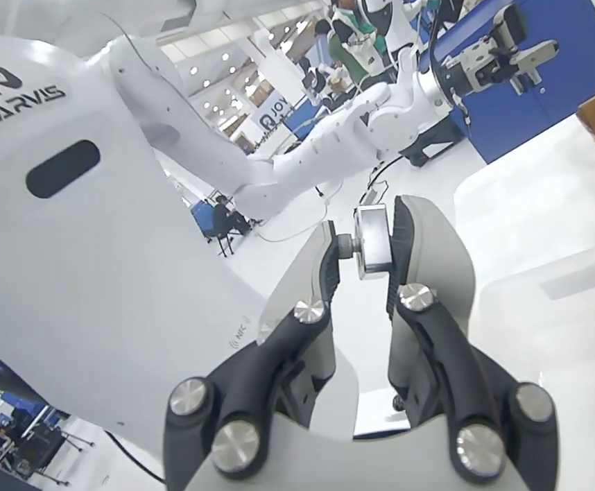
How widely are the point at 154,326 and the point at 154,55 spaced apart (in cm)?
36.7

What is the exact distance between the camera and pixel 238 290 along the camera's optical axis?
1.404 ft

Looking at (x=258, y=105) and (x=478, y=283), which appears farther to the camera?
(x=258, y=105)

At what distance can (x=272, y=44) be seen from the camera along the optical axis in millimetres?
5430

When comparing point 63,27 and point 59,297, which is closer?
point 59,297

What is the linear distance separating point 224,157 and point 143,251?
30.4 cm

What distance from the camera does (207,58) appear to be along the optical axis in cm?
549.8

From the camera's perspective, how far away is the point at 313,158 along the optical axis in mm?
589

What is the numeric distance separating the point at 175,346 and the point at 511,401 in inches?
13.35

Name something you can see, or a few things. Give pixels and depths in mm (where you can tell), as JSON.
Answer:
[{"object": "stud", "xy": [372, 247], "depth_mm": 121}, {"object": "clear plastic tray", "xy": [593, 281]}]

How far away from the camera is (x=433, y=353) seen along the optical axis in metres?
0.075

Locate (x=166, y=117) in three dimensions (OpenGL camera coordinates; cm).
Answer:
(-18.8, 18.9, -50.3)

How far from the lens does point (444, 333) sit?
0.077 meters

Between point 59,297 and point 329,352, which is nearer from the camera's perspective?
point 329,352

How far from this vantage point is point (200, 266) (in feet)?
1.294

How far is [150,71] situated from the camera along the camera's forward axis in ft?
1.520

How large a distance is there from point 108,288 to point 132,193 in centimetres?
9.0

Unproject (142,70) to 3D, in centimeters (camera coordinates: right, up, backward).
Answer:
(-20.5, 23.5, -45.5)
